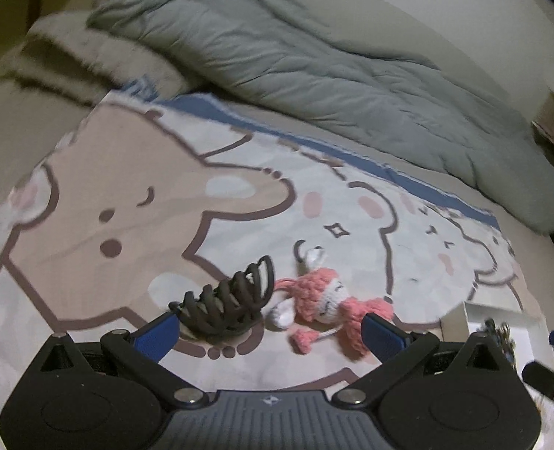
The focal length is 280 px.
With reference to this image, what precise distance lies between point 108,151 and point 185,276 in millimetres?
221

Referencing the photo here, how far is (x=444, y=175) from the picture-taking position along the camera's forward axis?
67.7 centimetres

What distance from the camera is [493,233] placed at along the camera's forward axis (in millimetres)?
523

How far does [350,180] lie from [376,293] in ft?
0.662

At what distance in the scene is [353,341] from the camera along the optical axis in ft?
0.784

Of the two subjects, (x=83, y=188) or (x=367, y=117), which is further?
(x=367, y=117)

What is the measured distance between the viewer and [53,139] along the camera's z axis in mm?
333

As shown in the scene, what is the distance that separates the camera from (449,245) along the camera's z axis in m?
0.441

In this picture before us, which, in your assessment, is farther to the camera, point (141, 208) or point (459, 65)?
point (459, 65)

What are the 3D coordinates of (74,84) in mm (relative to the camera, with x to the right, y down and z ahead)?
(-404, -299, 393)

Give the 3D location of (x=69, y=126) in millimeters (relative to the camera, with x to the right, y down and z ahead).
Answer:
(-364, -186, 365)

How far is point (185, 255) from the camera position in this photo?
0.277 m

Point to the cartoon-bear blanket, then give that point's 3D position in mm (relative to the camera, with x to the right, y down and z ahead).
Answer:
[122, 210], at (-181, -20, 289)

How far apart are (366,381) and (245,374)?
0.598 feet

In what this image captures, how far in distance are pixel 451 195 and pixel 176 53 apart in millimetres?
710

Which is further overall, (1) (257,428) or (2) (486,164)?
(2) (486,164)

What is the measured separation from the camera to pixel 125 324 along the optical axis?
207mm

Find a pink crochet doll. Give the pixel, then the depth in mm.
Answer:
(326, 306), 246 mm

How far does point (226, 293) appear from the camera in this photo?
0.206m
